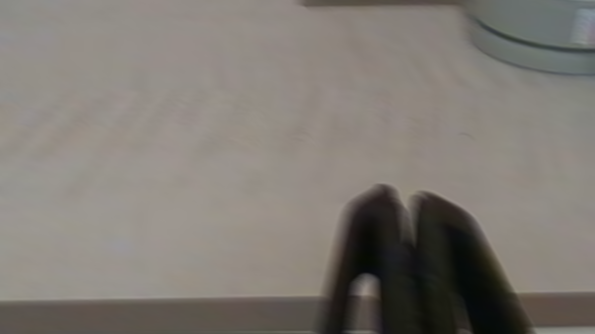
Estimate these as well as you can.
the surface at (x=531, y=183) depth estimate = 14.6 inches
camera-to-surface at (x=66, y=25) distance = 23.0 inches
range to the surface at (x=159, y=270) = 13.0 inches
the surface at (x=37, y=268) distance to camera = 13.2 inches
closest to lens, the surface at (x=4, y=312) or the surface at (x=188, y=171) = the surface at (x=4, y=312)
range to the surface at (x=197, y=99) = 18.5 inches
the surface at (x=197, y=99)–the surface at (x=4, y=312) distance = 7.7 inches
